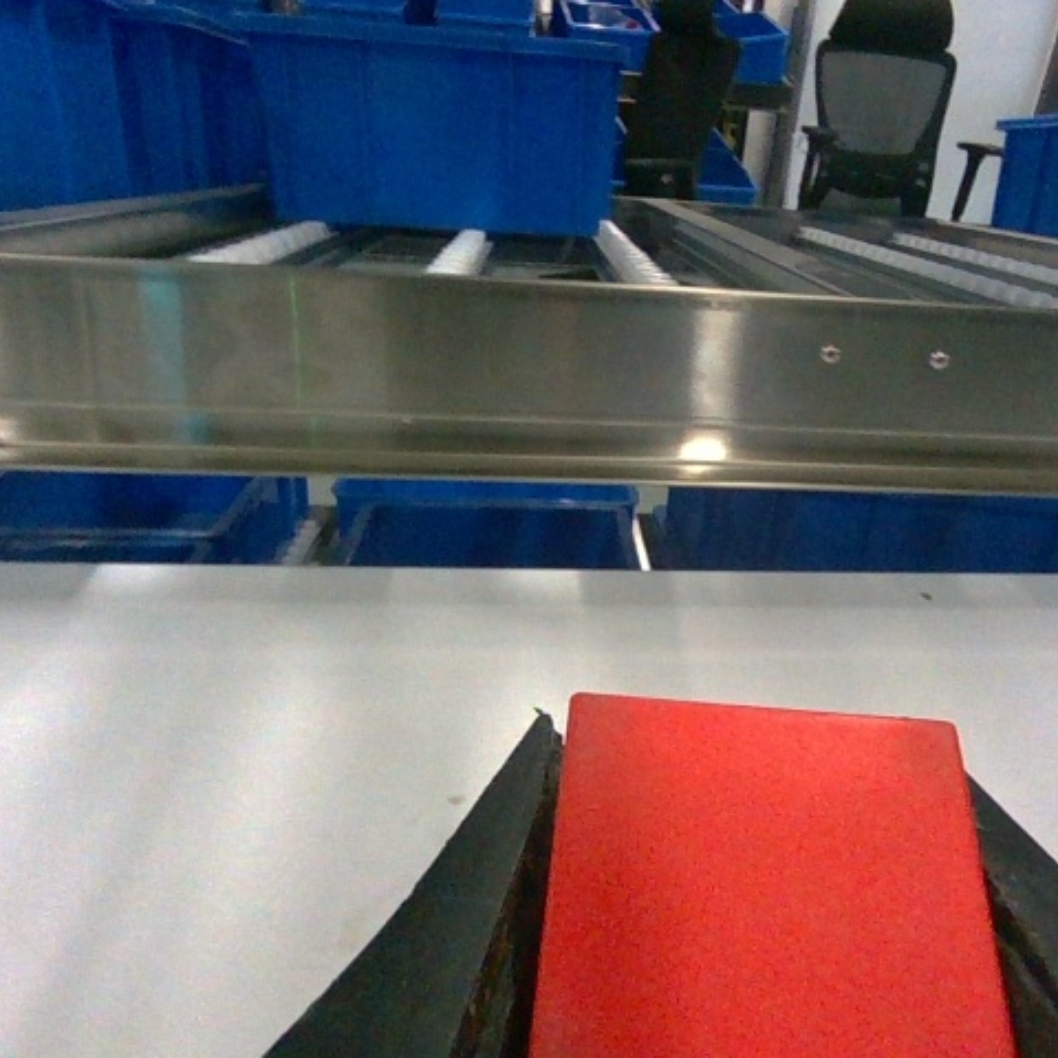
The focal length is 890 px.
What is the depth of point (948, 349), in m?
0.442
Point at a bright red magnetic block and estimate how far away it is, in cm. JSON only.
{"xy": [768, 891], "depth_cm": 7.1}
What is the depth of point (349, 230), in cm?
88.5
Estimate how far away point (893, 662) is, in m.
0.483
